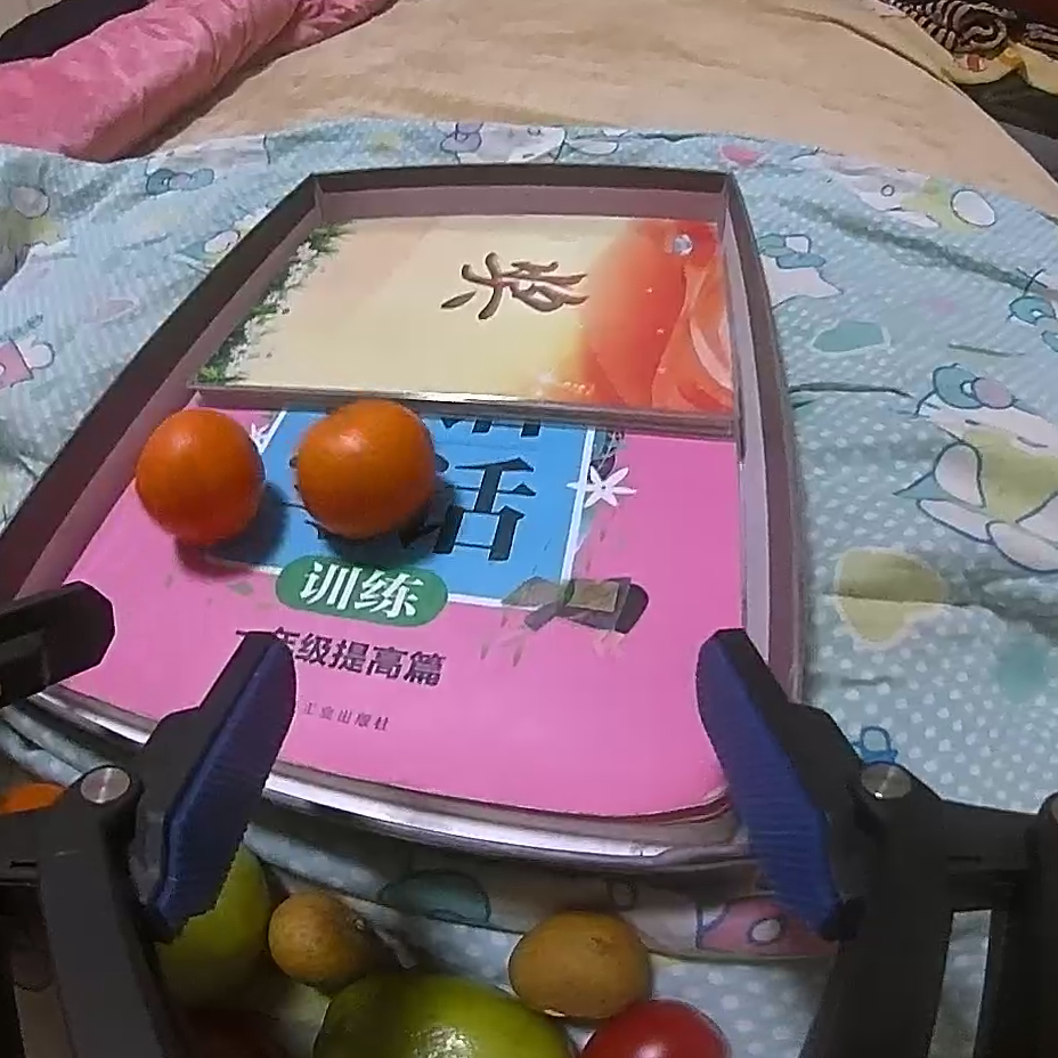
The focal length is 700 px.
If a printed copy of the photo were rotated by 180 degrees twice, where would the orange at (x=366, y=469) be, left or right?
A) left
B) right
A) left
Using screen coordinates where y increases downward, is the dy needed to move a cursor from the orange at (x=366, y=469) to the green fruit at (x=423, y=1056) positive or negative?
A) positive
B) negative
A) positive
